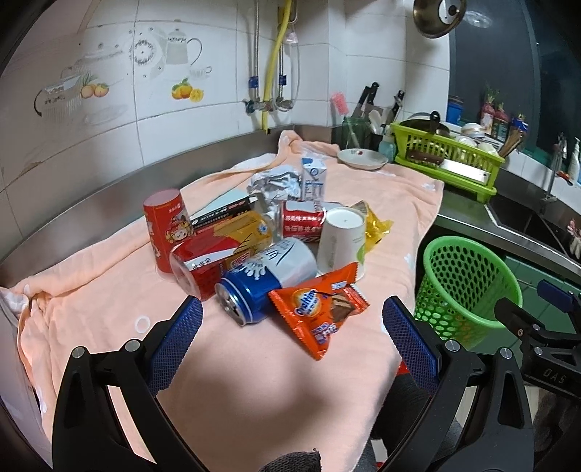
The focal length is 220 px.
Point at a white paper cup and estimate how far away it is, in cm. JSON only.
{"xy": [342, 241], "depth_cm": 26.3}
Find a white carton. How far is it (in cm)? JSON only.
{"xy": [313, 180], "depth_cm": 37.9}
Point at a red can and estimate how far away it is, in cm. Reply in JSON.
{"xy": [303, 222], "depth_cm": 32.8}
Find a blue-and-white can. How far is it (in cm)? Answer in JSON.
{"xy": [265, 280], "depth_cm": 22.2}
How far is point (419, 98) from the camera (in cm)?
72.3
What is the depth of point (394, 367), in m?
0.19
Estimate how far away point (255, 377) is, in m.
0.18
